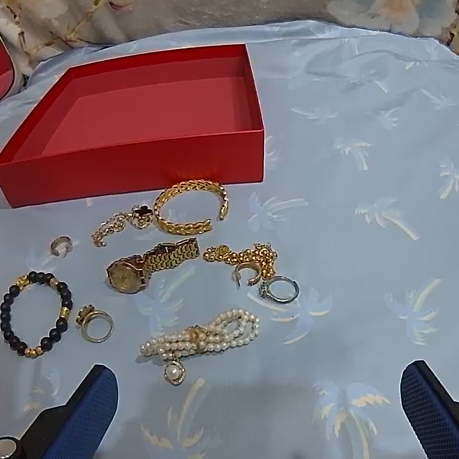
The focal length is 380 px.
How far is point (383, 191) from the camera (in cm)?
30.3
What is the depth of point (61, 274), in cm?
24.3
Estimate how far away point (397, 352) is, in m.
0.206
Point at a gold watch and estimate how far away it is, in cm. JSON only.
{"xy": [128, 274], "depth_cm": 22.8}
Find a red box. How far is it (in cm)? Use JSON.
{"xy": [165, 118], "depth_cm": 38.1}
